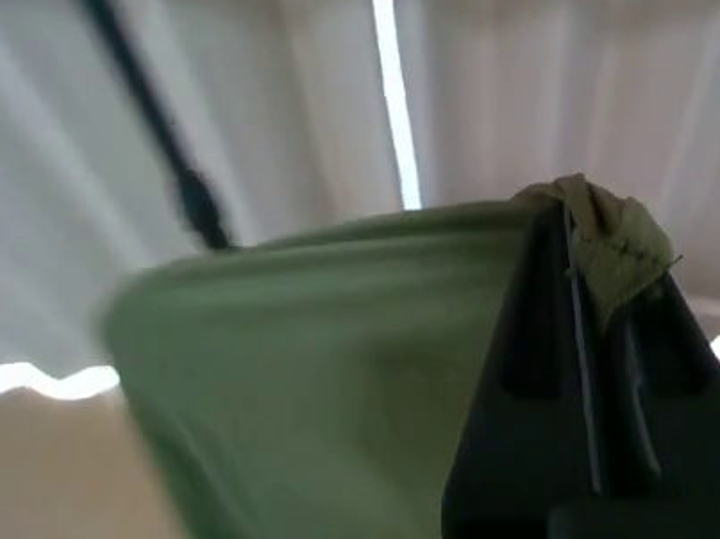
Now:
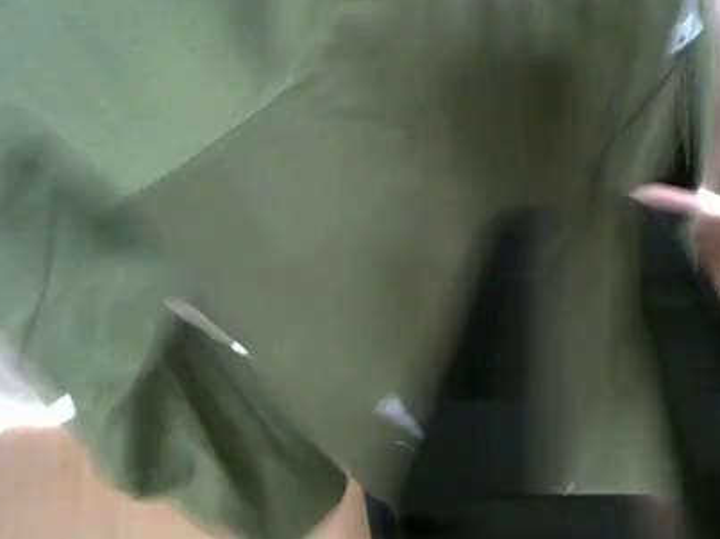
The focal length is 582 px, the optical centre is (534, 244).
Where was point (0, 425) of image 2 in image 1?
[8, 392]
